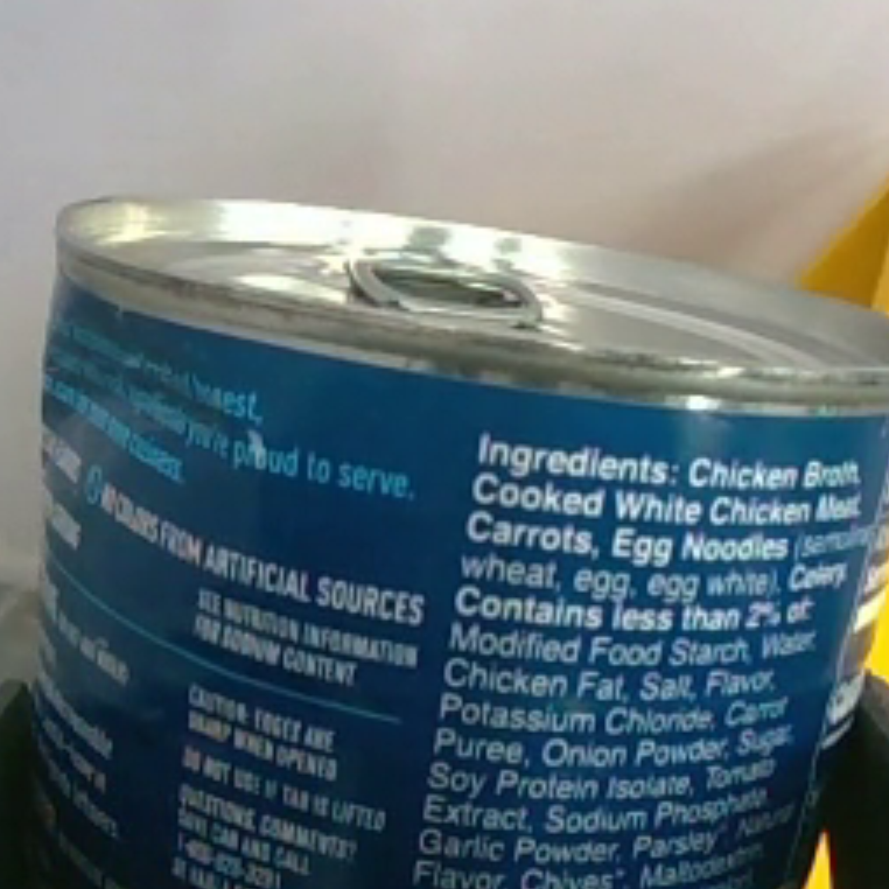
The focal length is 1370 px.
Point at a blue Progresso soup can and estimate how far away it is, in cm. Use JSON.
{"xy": [474, 551], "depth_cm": 9.6}
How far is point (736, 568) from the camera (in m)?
0.10
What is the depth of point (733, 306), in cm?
16.1
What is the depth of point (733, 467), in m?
0.10
